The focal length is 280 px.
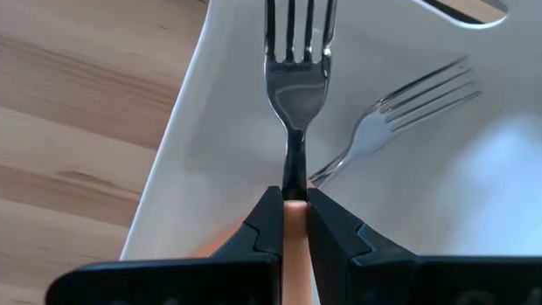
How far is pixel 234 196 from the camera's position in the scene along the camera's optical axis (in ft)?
0.509

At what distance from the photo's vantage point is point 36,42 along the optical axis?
5.18 inches

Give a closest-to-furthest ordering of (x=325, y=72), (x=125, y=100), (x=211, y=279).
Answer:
(x=211, y=279), (x=325, y=72), (x=125, y=100)

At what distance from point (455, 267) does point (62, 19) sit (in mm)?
172

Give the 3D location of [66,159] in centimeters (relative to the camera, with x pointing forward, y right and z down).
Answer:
(14.0, -10.2, 0.3)

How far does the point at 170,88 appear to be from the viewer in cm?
14.3

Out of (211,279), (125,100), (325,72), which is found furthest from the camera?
(125,100)

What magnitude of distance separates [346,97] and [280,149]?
45mm

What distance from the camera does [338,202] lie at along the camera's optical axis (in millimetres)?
163

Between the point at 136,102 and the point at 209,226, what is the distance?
0.075 metres

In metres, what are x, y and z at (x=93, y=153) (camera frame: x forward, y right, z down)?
(0.142, -0.089, 0.000)

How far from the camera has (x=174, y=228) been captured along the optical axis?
0.152 metres

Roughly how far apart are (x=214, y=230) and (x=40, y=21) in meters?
0.131

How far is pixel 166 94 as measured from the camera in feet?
0.469

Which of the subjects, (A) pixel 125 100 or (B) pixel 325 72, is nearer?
(B) pixel 325 72

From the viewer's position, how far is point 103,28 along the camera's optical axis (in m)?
0.135

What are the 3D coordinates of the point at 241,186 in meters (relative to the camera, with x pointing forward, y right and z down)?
(0.155, -0.016, 0.018)

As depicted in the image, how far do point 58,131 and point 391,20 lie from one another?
0.563 ft

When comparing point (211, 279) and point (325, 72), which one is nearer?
point (211, 279)

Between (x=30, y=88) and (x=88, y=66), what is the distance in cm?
2.9

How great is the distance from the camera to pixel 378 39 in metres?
0.142

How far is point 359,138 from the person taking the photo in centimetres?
15.7
